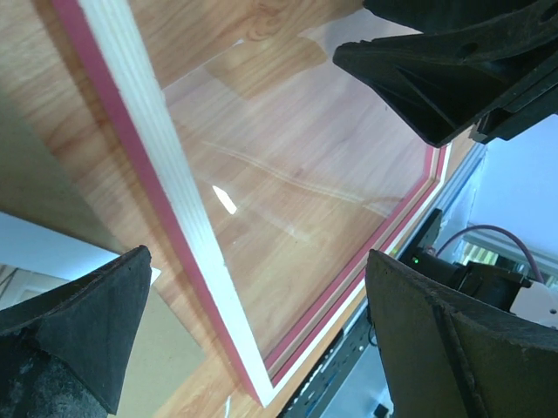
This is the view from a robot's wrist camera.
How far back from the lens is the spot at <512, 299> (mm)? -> Roughly 444mm.
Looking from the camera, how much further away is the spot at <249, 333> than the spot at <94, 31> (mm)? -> Roughly 141mm.
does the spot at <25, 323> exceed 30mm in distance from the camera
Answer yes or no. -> Yes.
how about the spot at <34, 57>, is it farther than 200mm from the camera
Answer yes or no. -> No.
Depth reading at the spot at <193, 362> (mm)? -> Roughly 232mm.
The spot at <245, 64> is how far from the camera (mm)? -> Roughly 179mm.
